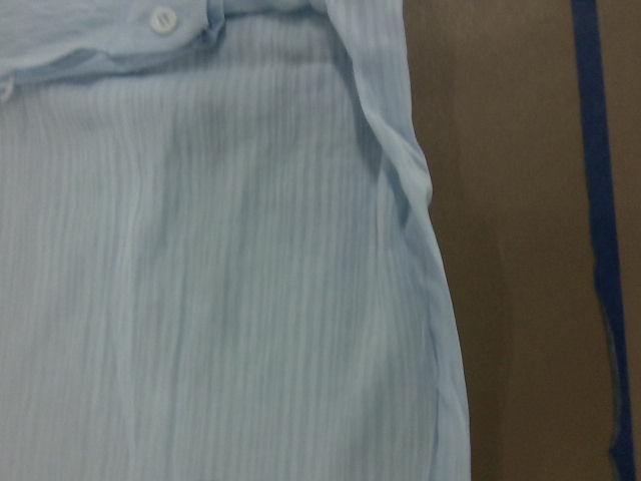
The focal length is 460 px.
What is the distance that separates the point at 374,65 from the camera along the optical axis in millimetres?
194

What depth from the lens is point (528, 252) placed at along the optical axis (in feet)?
0.618

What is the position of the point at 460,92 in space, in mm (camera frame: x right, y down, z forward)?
(59, -63, 199)

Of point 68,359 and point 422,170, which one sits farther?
point 68,359

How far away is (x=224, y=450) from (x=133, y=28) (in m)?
0.201

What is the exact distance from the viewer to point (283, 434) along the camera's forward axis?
19.7 cm

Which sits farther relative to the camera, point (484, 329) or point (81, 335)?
point (81, 335)

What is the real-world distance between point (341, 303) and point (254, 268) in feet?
0.135

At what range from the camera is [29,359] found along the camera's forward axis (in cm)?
22.1

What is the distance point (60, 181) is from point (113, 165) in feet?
0.096

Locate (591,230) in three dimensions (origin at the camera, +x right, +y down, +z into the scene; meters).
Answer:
(0.108, -0.003, 0.185)

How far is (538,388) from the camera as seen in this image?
18.4cm

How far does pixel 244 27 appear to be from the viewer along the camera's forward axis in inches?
8.50

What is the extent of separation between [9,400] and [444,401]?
20.2cm

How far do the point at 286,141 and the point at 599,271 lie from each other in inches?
5.52

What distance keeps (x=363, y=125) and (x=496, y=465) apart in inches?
5.93

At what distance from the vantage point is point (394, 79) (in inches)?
7.61

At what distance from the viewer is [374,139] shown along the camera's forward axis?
0.202 metres

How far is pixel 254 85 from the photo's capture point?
21.4cm

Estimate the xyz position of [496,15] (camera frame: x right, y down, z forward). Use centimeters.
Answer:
(7.5, -9.6, 19.8)

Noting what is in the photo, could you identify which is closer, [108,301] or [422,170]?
[422,170]
